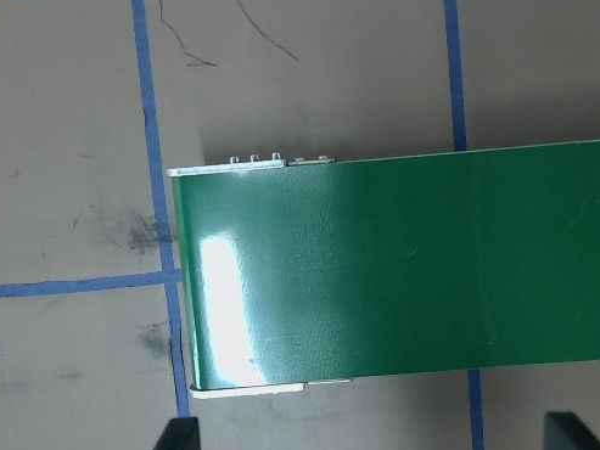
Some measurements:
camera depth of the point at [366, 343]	39.0 cm
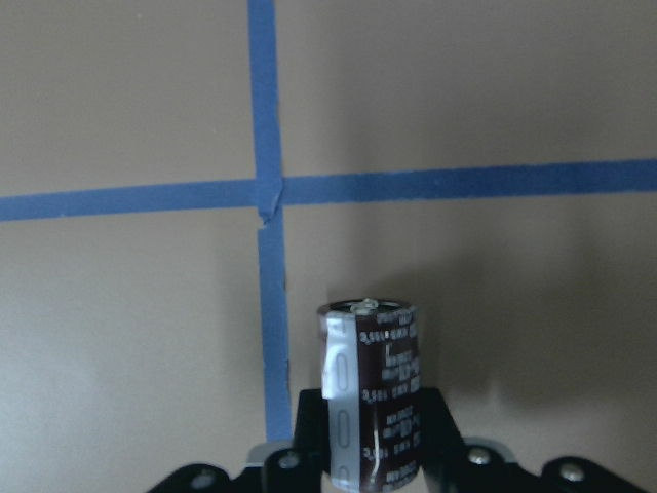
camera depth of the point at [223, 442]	17.8 cm
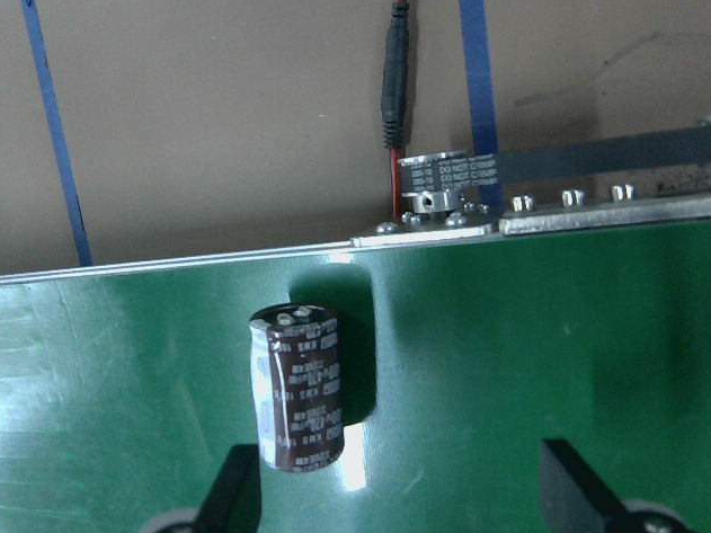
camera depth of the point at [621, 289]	15.2 cm
